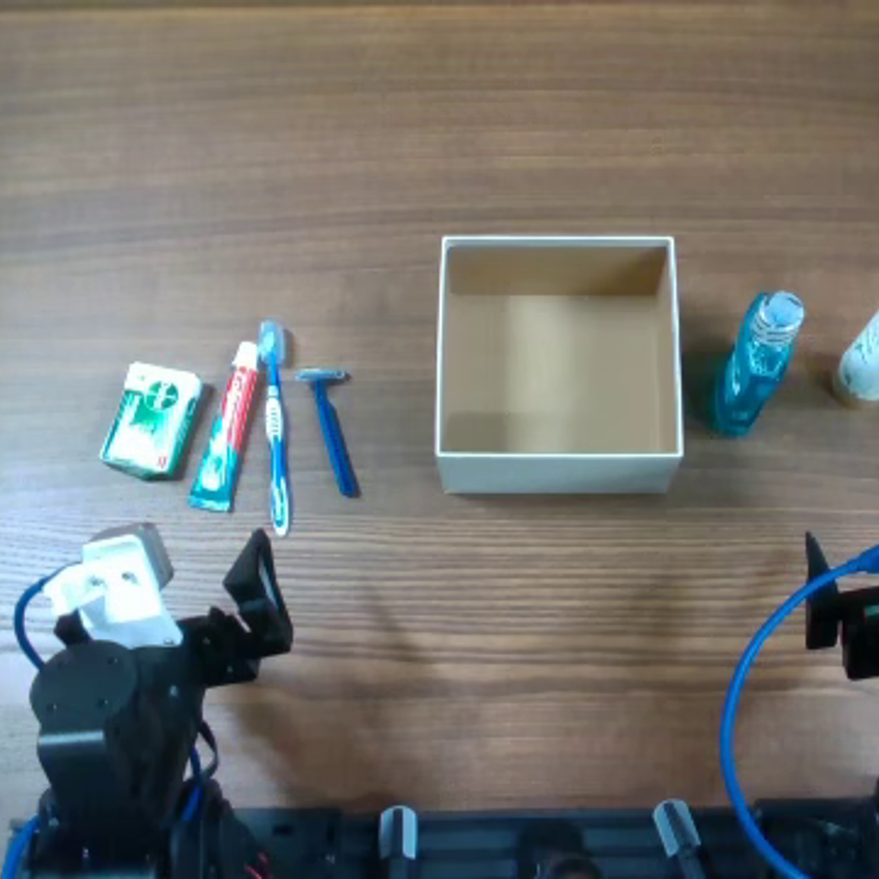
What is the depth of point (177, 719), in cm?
67.0
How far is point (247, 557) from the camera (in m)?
0.738
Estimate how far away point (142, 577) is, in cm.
79.5
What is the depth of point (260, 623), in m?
0.727
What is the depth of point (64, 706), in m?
0.584
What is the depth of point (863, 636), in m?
0.716
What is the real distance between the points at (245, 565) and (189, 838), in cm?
17.5
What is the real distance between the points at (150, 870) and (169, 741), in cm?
8.7
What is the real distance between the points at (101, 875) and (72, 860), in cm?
2.1
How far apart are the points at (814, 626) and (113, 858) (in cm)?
45.0
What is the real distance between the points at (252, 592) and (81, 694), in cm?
14.5
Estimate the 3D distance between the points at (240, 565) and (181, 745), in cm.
12.1
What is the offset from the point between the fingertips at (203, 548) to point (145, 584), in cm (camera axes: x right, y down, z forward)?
-4.2, 2.6, 0.2
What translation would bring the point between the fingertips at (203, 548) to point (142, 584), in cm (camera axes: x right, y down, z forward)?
-4.3, 2.6, -0.1
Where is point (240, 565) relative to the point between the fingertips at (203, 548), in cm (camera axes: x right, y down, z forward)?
4.2, 0.5, -6.5
